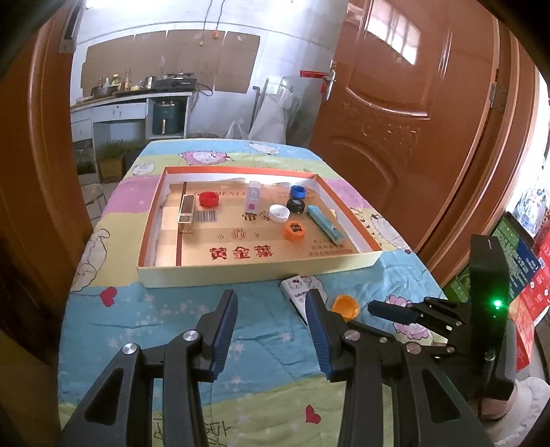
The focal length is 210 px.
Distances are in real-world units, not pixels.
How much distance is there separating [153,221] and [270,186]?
229 mm

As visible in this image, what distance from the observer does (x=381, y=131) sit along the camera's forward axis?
646 mm

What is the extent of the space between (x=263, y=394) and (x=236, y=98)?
217.8 centimetres

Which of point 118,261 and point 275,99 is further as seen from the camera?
point 275,99

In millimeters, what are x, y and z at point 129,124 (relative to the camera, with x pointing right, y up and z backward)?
(-1271, 1018, -1330)

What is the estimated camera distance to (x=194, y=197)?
27.6 cm

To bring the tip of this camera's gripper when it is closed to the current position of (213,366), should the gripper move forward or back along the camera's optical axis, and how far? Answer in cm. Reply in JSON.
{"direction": "back", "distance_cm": 6.3}

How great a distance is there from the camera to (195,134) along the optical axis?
1.700 metres

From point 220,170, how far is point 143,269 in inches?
9.55

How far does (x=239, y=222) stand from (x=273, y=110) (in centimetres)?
134.1

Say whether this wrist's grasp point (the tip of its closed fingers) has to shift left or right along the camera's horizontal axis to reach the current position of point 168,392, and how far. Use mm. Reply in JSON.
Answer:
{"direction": "left", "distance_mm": 32}

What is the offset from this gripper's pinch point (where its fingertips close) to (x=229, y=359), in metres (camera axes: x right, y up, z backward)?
(-0.037, -0.067, -0.027)

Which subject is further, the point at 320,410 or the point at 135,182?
the point at 135,182

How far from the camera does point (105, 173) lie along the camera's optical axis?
132.1 cm

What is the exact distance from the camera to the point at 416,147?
1.708 feet

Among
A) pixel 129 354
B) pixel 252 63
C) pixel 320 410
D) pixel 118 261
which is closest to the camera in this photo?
pixel 129 354

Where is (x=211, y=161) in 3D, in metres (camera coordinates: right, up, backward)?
(-0.142, 0.183, -0.448)

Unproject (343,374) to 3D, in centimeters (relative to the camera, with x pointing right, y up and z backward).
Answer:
(2.6, -5.0, -6.5)

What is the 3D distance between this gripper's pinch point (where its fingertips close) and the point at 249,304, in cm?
8.2

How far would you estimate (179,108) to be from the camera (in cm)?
130.5

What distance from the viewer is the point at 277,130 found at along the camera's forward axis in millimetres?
1352

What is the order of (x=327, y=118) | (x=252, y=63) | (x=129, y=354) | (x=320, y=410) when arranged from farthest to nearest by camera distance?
1. (x=252, y=63)
2. (x=327, y=118)
3. (x=320, y=410)
4. (x=129, y=354)

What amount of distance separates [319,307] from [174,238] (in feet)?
0.678

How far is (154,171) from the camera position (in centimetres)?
36.7

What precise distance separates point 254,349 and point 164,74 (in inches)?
86.81

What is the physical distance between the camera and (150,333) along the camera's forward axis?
5.98 inches

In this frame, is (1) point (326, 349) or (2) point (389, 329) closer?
(1) point (326, 349)
